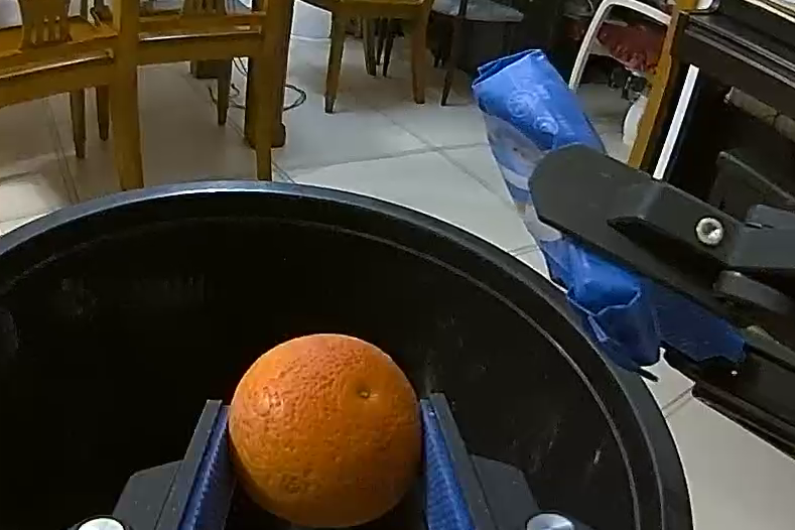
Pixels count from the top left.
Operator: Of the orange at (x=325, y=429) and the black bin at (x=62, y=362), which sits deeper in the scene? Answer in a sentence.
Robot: Given the orange at (x=325, y=429) and the black bin at (x=62, y=362), the farther one from the lens is the black bin.
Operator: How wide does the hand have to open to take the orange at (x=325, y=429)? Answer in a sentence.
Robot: For the orange at (x=325, y=429), the width is 1.4 in.
